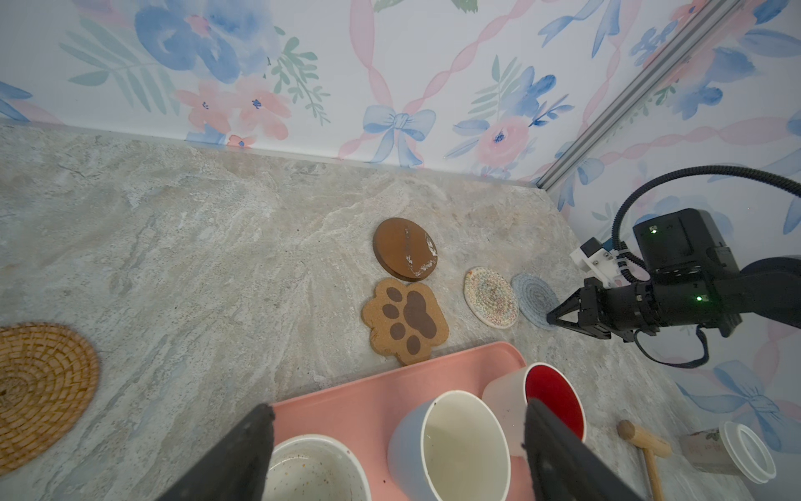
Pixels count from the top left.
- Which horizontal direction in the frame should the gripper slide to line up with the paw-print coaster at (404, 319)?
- right
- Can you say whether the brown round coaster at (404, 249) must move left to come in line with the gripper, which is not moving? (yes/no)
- yes
